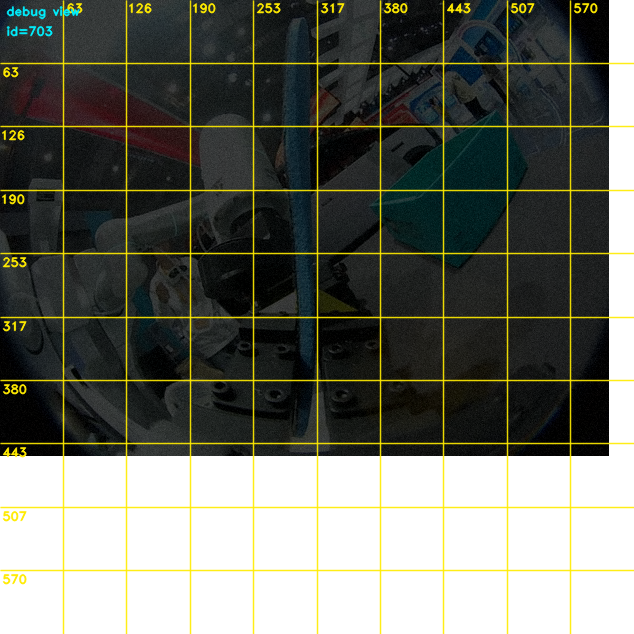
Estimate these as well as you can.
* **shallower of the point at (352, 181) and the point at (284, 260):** the point at (284, 260)
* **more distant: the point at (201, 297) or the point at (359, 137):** the point at (359, 137)
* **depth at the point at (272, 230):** 185 millimetres
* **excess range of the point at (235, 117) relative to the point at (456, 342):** 129 millimetres
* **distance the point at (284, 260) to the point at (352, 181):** 2464 millimetres
